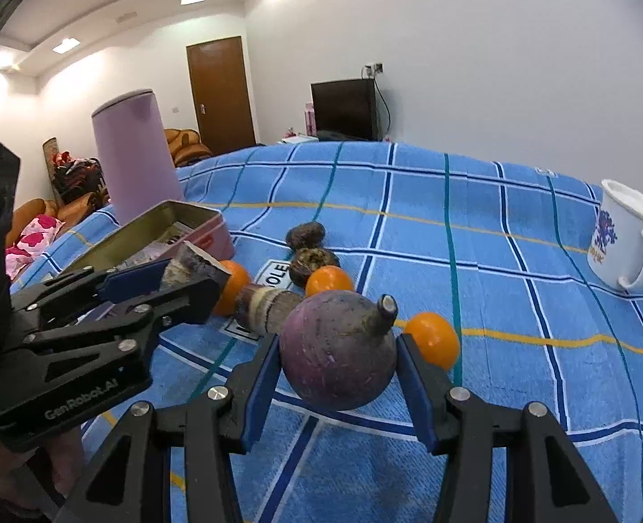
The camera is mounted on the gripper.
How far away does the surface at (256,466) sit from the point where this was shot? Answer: 11.2 cm
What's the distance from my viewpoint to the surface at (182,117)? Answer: 339.3 cm
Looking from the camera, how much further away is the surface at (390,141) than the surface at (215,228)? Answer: 142.1 cm
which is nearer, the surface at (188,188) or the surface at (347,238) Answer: the surface at (347,238)
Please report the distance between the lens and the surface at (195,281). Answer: 13.2 cm
